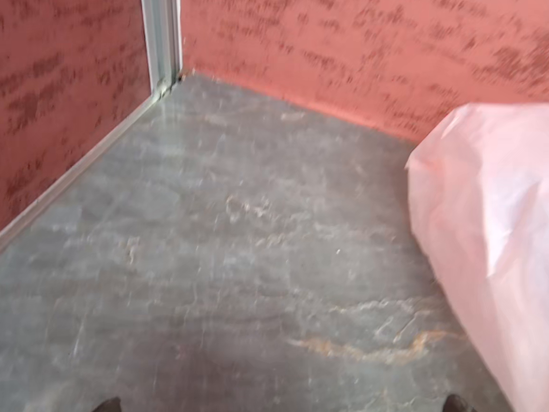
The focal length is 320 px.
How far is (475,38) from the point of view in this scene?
0.368 metres

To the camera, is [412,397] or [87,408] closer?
[87,408]

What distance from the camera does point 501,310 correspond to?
160 millimetres

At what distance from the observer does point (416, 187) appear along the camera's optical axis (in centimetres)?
28.6

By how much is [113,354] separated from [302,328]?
0.399ft

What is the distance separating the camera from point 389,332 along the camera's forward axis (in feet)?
0.759

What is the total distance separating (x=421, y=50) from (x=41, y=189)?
44.0 centimetres

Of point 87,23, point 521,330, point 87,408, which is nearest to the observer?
point 521,330

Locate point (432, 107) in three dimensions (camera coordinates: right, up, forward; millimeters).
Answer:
(208, 118, 425)

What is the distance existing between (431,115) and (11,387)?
484mm

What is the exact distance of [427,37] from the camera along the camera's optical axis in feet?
1.247

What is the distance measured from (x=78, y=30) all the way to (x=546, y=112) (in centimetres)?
41.7

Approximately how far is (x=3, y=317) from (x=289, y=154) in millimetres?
274

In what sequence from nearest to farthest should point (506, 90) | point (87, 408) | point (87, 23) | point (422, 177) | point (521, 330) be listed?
1. point (521, 330)
2. point (87, 408)
3. point (422, 177)
4. point (87, 23)
5. point (506, 90)

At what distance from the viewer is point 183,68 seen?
48.1cm

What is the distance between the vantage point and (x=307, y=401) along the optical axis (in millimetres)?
190

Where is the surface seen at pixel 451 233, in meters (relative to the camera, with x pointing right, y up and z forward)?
(0.125, -0.019, 0.223)

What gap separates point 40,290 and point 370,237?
259mm

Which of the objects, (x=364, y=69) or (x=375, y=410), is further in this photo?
(x=364, y=69)

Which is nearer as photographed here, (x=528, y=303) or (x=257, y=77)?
(x=528, y=303)

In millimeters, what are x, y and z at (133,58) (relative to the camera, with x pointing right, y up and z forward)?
(-175, 170, 420)

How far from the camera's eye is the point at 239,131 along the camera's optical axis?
0.375 meters

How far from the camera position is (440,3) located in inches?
14.14
